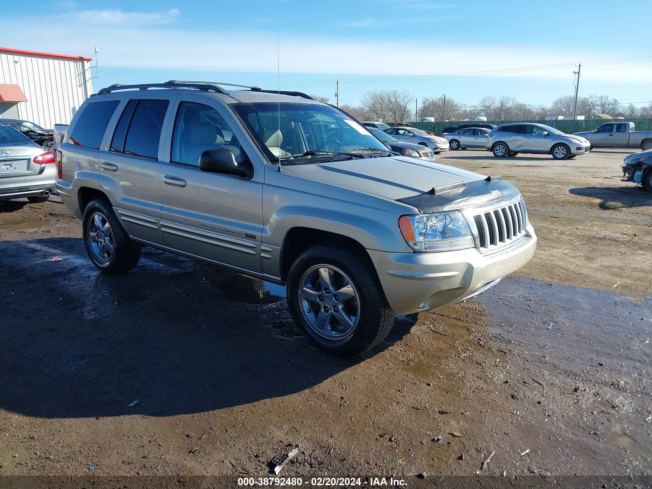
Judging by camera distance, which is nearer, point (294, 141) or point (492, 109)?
point (294, 141)

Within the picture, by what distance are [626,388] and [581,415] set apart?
55cm

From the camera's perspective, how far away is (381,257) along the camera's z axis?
3.60 metres

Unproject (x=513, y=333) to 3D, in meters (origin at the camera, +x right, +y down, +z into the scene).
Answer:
(1.58, 0.76, 4.48)

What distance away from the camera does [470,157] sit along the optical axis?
82.7 ft

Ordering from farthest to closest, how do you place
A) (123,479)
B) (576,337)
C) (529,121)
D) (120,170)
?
(529,121)
(120,170)
(576,337)
(123,479)

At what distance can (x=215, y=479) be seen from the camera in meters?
2.73

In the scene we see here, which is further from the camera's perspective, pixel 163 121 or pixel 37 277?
pixel 37 277

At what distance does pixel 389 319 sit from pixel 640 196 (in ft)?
32.8

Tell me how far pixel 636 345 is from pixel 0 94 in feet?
129

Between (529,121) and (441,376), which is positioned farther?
(529,121)

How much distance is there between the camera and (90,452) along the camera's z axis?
116 inches

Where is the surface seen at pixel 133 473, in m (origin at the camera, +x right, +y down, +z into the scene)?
(-1.01, 1.20, 2.77)

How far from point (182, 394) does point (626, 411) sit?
285 cm

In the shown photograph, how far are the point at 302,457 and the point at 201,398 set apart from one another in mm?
936

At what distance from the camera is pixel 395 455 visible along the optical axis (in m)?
2.90

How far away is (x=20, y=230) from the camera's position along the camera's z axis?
8.62 meters

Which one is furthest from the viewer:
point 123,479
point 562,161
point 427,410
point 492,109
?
point 492,109

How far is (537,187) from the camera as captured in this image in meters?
13.4

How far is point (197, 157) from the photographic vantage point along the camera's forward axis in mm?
4789

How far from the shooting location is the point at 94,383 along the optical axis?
3711mm

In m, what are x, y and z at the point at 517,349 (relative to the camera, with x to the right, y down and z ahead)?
(1.50, 0.83, 4.16)

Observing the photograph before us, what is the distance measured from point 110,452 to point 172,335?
63.7 inches
